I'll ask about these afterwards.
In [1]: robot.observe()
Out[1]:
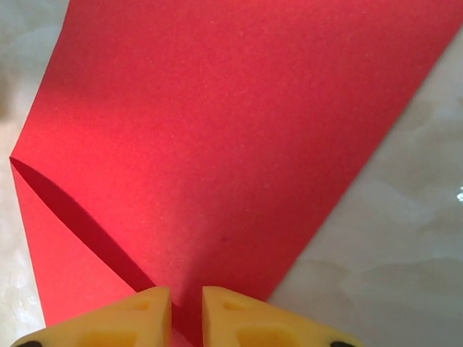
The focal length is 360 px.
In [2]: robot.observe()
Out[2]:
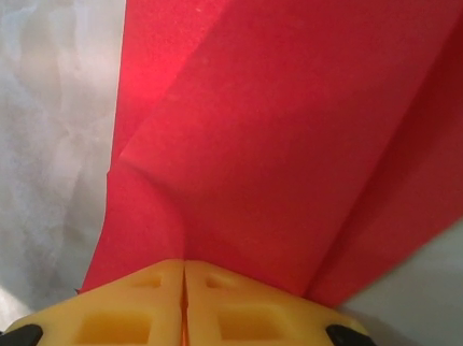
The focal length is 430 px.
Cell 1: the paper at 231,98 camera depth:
93 millimeters.
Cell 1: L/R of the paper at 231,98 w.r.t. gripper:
Right.
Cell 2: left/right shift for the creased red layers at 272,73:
Right: 14 millimeters.
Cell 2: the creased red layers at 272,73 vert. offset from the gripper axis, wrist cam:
Up: 49 millimeters.
